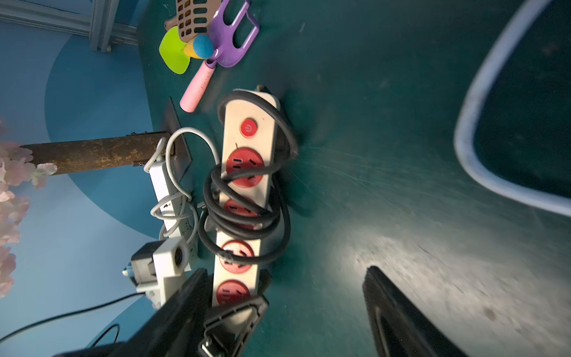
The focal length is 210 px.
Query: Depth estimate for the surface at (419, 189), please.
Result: Depth: 144mm.
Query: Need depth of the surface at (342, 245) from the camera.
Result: Looks like 197mm.
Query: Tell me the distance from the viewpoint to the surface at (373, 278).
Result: 82mm from the camera.
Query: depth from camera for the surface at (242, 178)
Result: Estimated at 186mm.
